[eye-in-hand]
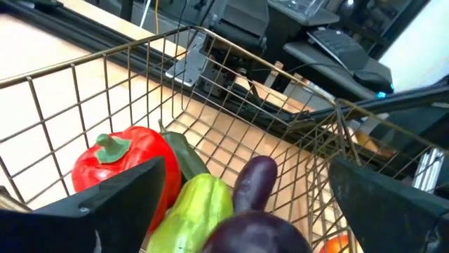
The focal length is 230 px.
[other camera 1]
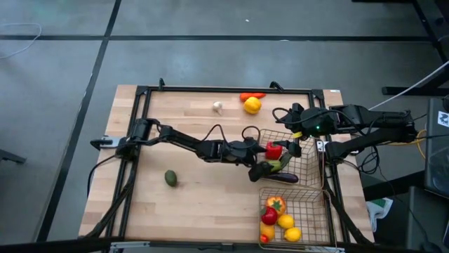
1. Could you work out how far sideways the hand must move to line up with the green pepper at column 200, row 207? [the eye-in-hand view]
1.2 inches to the left
